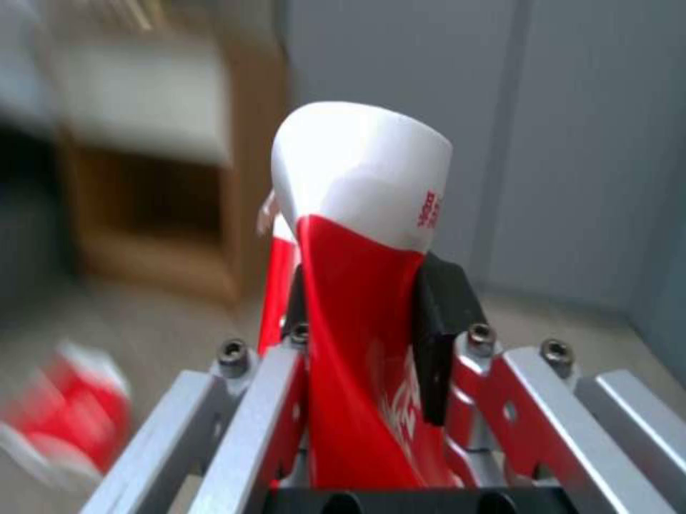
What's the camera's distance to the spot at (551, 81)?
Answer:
Roughly 71.1 cm
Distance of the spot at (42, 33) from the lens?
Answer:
Roughly 64.8 cm
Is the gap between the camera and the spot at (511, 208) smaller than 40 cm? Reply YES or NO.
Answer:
NO
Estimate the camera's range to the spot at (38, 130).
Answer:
Roughly 66.4 cm
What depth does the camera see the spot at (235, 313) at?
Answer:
Roughly 76.2 cm
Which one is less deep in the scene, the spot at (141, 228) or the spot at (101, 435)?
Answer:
The spot at (101, 435)
